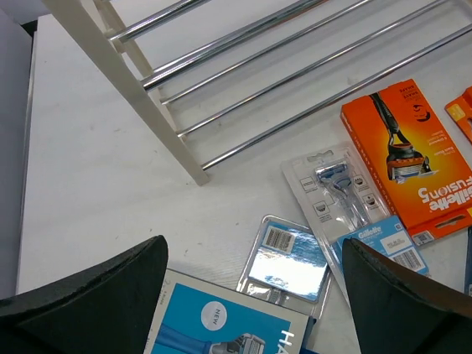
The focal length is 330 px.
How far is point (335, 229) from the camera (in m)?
0.373
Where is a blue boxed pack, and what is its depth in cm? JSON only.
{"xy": [224, 346], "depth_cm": 32.1}
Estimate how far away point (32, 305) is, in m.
0.071
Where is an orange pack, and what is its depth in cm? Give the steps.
Pixel: (427, 184)
Opposite edges: (379, 92), (454, 231)
Size in the image = sqrt((454 - 379)^2 + (231 - 92)^2) = 158 px
Real size ≈ 19.1 cm
Depth = focal length * real size / size in the image = 330 * 19.1 / 158 = 39.9 cm
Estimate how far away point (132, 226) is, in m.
0.427
